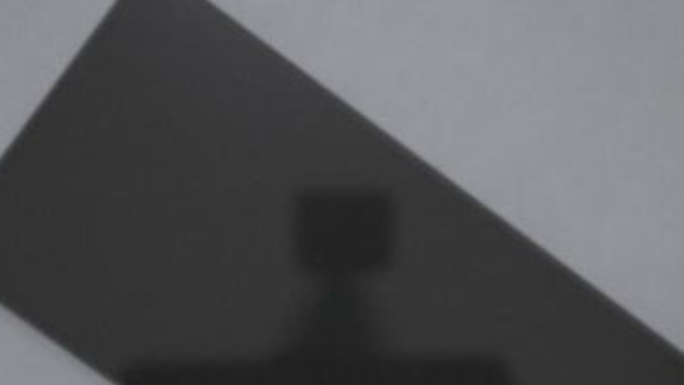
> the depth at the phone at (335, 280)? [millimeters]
116 millimeters
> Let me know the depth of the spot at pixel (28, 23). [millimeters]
129 millimeters
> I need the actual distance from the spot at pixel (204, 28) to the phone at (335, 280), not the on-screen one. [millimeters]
59 millimeters
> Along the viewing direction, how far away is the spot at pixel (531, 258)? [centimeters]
11.6 centimeters
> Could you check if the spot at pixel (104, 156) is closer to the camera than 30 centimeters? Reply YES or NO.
YES
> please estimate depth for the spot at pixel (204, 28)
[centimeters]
12.0 centimeters
